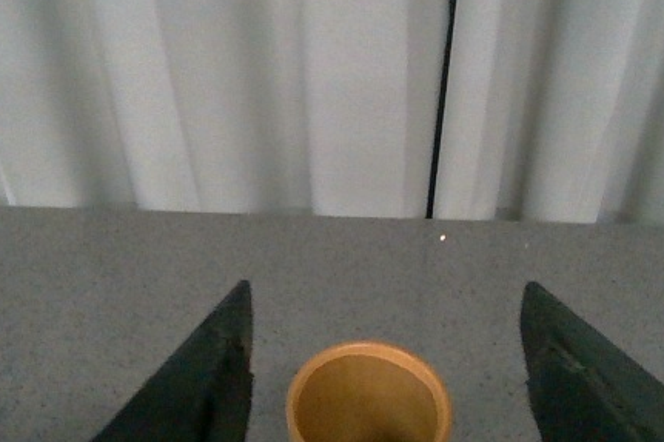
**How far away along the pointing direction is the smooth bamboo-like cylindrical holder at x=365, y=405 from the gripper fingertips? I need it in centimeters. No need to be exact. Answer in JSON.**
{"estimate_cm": 15}

